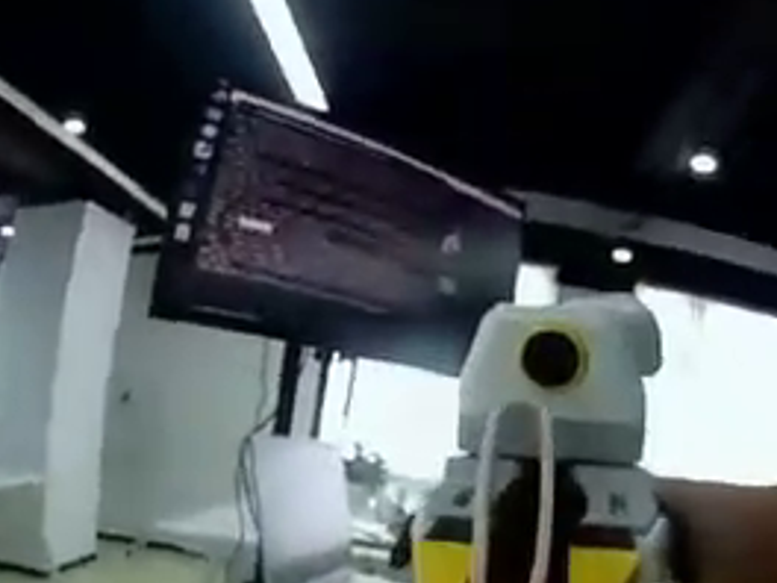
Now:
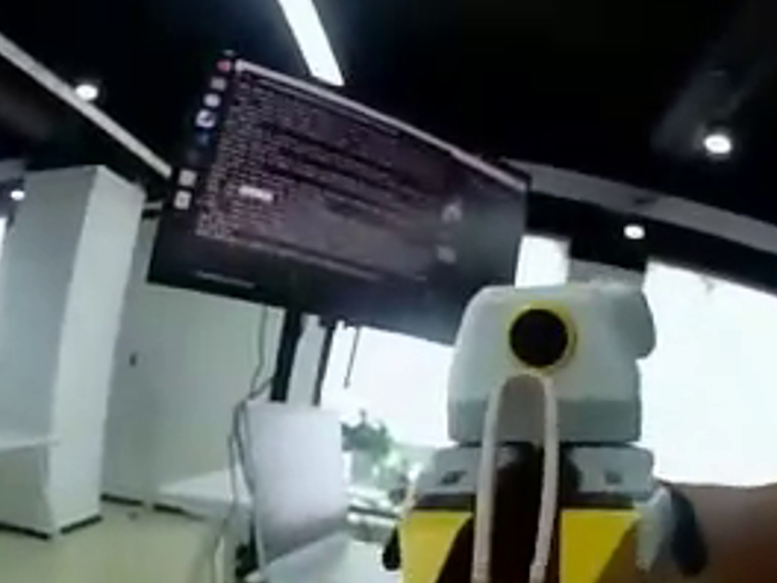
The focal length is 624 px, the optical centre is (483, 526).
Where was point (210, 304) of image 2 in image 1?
[210, 338]
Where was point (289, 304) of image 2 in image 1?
[289, 337]
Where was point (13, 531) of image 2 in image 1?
[10, 570]
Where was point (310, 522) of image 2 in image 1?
[315, 557]
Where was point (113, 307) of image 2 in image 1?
[105, 344]
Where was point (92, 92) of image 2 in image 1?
[80, 127]
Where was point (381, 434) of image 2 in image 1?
[376, 467]
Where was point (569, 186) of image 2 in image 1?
[557, 212]
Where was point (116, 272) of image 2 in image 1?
[107, 308]
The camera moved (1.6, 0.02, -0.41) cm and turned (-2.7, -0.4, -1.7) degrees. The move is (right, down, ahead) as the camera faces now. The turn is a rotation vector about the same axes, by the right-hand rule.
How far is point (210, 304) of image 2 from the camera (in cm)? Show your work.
Same point in image 1: (210, 338)
Lens distortion: too large to triangulate
Depth by eye ~ 422.9 cm
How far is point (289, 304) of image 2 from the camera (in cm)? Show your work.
Same point in image 1: (289, 337)
Lens distortion: too large to triangulate
Depth by eye ~ 75.8 cm
